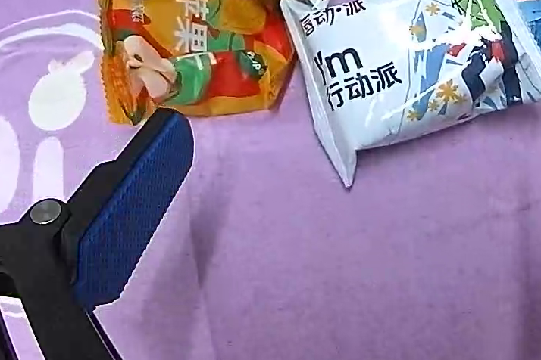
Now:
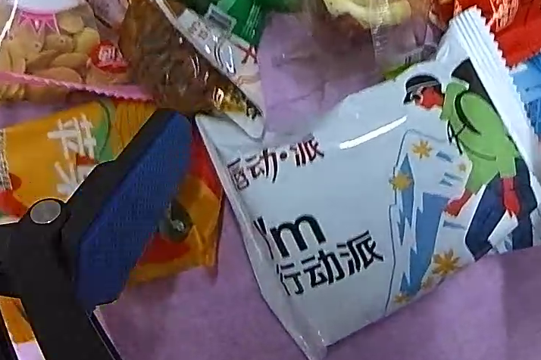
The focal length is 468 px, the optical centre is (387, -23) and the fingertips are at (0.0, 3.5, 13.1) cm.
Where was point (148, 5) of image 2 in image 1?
out of view
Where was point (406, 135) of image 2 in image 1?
out of view
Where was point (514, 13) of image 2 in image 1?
out of view
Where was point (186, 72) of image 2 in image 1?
out of view
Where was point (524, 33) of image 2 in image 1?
out of view
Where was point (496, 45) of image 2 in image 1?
out of view
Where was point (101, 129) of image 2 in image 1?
[214, 4]
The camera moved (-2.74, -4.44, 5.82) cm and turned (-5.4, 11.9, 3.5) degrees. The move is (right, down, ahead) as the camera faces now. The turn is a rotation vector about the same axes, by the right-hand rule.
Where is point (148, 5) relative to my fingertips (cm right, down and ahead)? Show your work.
In image 1: out of view, so can't triangulate
Depth: about 12.1 cm
Right of the camera: about -6.8 cm
Down from the camera: about 0.8 cm
From the fingertips = (right, down, depth) - fingertips = (-6.8, 0.8, 12.1) - (0.0, 3.5, 13.1) = (-6.8, -2.7, -1.0) cm
If I closed now, would that point be between the fingertips? no
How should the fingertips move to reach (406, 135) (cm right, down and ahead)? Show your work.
In image 1: out of view, so can't triangulate
Depth: about 11.3 cm
Right of the camera: about 0.5 cm
Down from the camera: about 4.0 cm
From the fingertips = (right, down, depth) - fingertips = (0.5, 4.0, 11.3) - (0.0, 3.5, 13.1) = (0.5, 0.5, -1.8) cm
If I closed now, would that point be between the fingertips? yes
